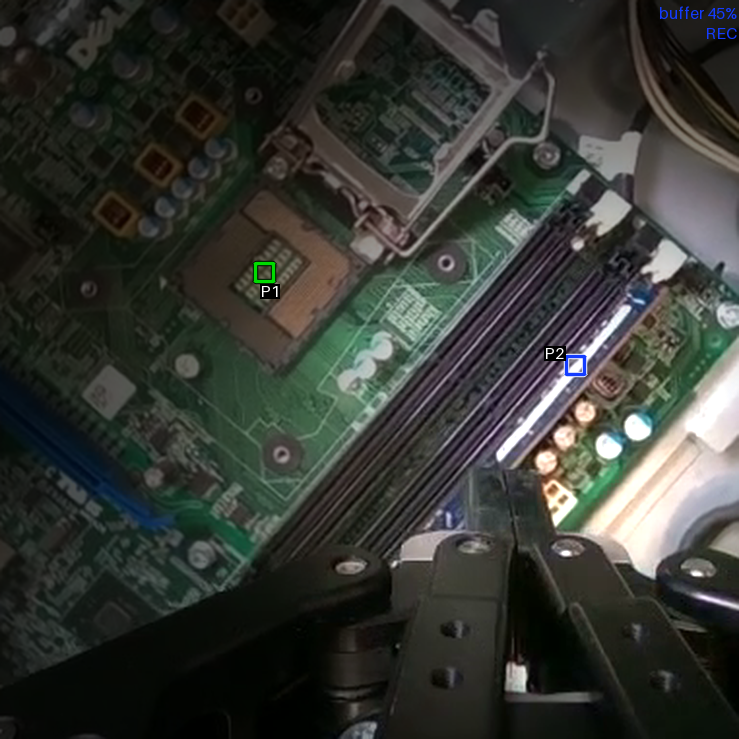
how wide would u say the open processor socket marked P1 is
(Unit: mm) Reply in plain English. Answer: Edge to edge, the open processor socket marked P1 spans 40 mm.
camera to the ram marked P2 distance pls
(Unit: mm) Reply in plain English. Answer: The estimated depth of the ram marked P2 from the camera is 216 mm.
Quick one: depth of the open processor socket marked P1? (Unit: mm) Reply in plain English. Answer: The depth of the open processor socket marked P1 is 225 mm.
